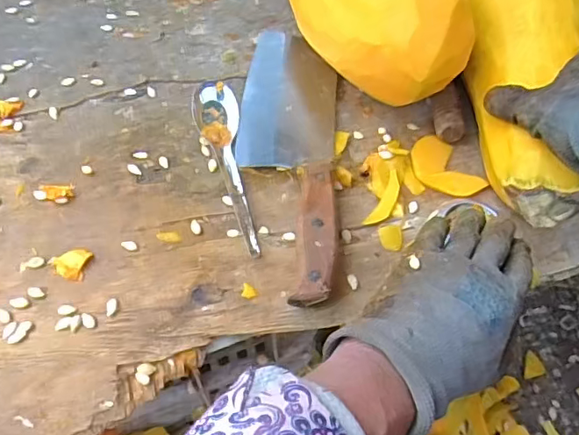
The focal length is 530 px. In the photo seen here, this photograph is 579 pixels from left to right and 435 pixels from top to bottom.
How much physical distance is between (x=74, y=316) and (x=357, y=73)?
0.920ft

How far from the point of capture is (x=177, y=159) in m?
0.451

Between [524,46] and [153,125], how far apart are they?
315mm

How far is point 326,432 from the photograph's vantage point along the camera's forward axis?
0.747 feet

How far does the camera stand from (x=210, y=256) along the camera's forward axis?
40.5cm

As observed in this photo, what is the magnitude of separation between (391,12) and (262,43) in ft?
0.588

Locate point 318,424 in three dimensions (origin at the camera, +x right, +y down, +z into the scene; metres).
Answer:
(0.012, 0.089, 0.228)

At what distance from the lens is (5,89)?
0.483 meters

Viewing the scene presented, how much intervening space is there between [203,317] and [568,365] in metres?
0.507

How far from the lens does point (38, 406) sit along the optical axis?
13.72 inches

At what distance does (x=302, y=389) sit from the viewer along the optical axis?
23.9 cm

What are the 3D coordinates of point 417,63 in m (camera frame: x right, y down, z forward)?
(0.095, -0.115, 0.400)

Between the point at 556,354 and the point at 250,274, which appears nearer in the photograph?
the point at 250,274

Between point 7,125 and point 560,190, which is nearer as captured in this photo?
point 560,190

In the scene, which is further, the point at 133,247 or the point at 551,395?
the point at 551,395

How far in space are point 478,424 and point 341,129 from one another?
366 millimetres

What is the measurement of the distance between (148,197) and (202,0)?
0.857ft

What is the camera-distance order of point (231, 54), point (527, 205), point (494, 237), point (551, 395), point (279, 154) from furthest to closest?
point (551, 395) → point (231, 54) → point (279, 154) → point (527, 205) → point (494, 237)

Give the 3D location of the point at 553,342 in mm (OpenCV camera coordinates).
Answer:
(337, 159, 681)

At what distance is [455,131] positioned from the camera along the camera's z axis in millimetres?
462

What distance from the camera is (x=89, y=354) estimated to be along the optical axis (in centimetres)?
36.5

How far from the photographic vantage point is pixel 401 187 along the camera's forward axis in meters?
0.448

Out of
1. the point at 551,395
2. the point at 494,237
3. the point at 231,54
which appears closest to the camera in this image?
the point at 494,237
